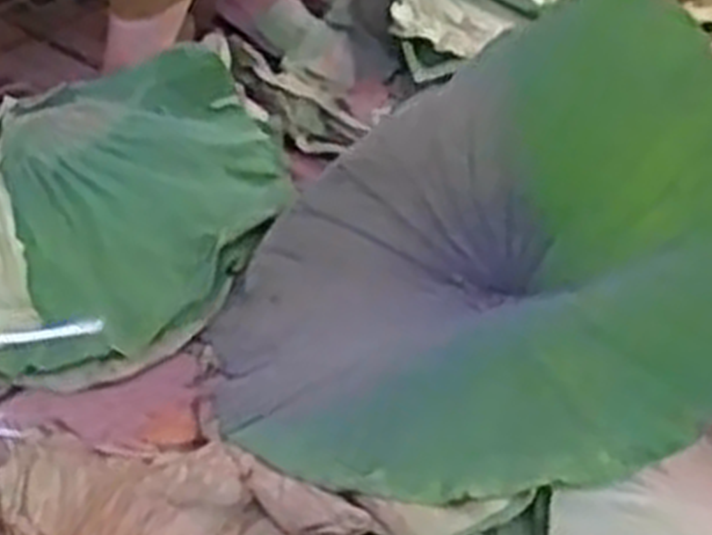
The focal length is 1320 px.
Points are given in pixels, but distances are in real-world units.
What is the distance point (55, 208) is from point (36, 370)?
0.23m

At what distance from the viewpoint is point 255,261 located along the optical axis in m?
1.53

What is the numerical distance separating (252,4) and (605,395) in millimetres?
1019

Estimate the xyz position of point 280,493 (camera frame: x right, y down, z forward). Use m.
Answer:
(-0.068, 0.203, 1.192)

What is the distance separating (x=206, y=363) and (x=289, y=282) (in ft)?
0.48

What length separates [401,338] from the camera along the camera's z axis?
1.38m

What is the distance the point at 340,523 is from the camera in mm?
1103

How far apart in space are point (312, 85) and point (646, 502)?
2.949ft

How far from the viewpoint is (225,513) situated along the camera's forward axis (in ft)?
3.89

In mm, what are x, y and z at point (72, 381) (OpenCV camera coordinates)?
(-298, 120, 1376)

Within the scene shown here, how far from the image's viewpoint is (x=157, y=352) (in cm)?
143.0

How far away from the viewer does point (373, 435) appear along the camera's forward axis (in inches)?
48.95

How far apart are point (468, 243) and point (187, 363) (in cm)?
32.1

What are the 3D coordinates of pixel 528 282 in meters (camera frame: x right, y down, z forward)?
(0.169, 0.017, 1.424)

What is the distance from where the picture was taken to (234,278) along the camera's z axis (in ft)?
4.98

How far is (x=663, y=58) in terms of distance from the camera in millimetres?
1375

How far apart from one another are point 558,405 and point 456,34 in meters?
0.82

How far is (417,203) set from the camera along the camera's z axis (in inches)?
58.38
